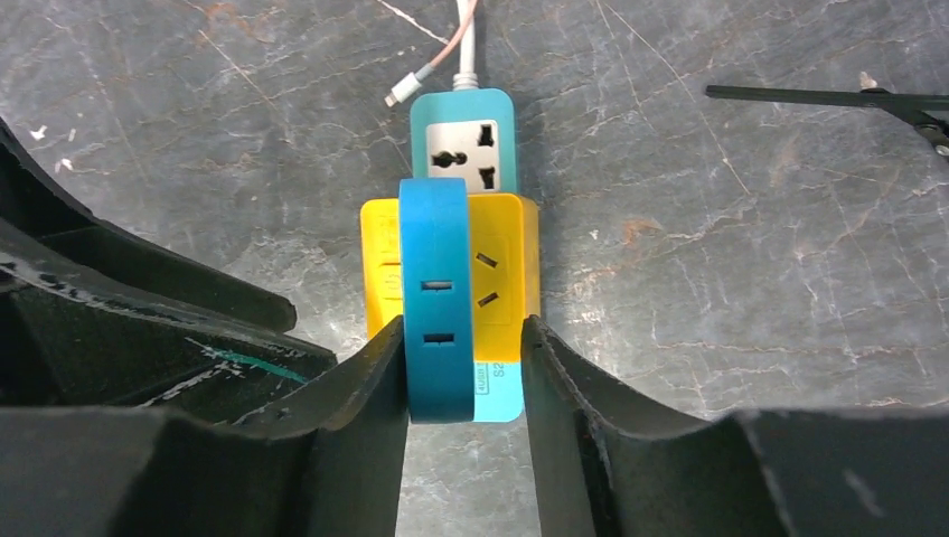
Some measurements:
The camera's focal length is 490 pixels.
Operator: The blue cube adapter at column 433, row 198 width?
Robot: 1.7 centimetres.
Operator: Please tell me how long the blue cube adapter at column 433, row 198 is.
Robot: 6.4 centimetres.
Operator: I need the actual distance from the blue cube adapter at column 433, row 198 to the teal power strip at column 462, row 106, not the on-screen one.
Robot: 11.7 centimetres.
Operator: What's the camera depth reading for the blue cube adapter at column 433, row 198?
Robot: 12.1 centimetres.
